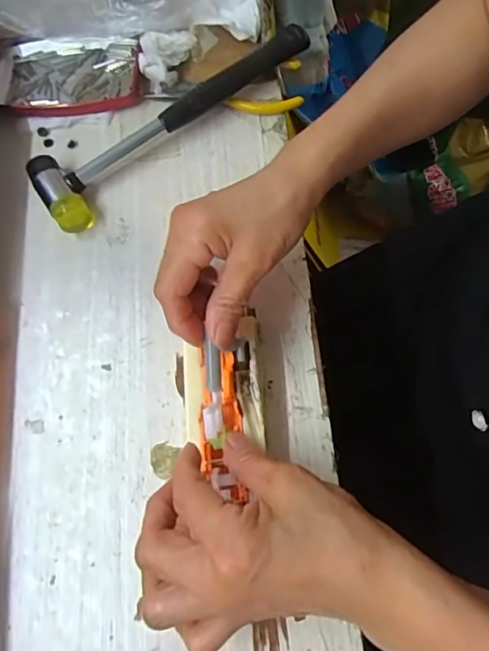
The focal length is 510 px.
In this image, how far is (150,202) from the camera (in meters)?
0.381

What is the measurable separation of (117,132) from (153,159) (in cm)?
4.5

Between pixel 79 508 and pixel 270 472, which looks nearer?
pixel 270 472

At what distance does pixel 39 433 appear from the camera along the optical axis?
347 mm

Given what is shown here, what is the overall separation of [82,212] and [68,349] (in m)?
0.097

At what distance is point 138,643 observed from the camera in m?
0.308

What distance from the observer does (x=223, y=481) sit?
11.76 inches

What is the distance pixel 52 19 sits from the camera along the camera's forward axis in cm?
40.2

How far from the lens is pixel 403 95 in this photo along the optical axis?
0.290 metres

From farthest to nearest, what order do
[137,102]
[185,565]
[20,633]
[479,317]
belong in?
[137,102] > [479,317] > [20,633] > [185,565]

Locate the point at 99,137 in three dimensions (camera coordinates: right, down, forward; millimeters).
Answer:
(-114, -154, 408)

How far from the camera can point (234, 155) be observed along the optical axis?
15.02 inches

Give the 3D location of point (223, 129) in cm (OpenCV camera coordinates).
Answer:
(-1.5, -15.5, 38.6)

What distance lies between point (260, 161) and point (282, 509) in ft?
0.825

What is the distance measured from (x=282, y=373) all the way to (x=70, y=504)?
144mm

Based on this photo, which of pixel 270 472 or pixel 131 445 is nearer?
pixel 270 472

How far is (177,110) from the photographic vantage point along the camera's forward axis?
37.1 cm

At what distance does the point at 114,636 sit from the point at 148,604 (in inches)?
2.75

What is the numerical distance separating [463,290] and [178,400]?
226 mm

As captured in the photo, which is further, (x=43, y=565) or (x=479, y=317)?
(x=479, y=317)

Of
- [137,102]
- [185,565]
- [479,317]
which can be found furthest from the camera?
[137,102]

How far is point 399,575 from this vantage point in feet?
0.751

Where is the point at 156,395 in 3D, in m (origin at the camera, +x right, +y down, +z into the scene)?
(-0.053, 0.040, 0.341)
